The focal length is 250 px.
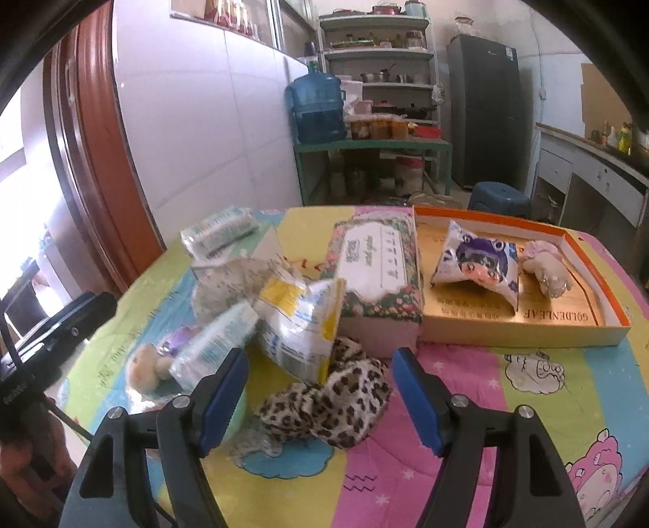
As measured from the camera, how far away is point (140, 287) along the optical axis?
34.1 centimetres

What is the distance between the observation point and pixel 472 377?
16.7 cm

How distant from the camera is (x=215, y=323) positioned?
0.592 ft

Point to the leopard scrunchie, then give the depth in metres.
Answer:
(328, 406), 0.125 metres

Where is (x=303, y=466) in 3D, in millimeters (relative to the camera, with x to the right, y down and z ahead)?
(-12, 127, 139)

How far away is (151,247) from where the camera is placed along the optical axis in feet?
1.37

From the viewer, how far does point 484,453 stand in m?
0.12

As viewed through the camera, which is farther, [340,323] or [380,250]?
[380,250]

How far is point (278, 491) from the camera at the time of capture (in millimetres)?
124

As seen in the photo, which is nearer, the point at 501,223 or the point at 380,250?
the point at 380,250

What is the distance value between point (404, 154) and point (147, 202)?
5.952ft

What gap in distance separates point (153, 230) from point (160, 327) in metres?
0.27

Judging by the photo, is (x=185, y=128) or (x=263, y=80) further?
(x=263, y=80)

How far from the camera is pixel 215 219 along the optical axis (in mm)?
247

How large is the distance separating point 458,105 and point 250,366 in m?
2.47

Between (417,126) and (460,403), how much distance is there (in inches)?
62.62

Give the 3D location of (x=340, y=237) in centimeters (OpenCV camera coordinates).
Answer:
(1.9, -4.7, 25.0)

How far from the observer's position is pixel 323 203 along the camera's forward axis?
1.77 m
